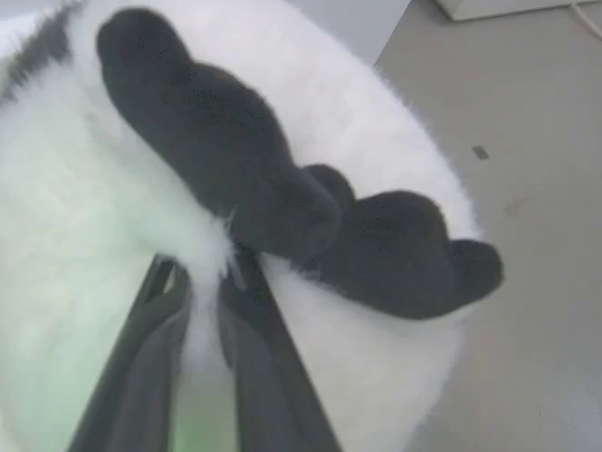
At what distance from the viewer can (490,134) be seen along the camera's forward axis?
2.104ft

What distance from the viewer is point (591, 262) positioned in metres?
0.579

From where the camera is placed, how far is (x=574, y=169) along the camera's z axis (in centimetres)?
64.7

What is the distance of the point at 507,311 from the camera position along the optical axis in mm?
521

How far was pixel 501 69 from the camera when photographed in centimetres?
70.9

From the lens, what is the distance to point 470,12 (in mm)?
695

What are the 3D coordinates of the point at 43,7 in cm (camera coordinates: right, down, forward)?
(-15.1, -12.9, 23.5)

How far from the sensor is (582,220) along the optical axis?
0.608 m

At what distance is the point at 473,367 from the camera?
0.483m

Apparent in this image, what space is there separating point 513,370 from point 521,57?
0.483 meters

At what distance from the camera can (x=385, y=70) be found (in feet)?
2.139

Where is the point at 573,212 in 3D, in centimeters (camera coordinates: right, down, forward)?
(32.9, -1.8, 61.1)

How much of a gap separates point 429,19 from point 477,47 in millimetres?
84

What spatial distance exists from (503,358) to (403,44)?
44.9 centimetres

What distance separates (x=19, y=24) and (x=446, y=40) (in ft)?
2.078

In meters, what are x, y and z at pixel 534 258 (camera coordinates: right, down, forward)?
(0.260, 0.037, 0.563)

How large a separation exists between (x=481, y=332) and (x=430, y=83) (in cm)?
34.8

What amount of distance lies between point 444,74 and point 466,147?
0.129 metres
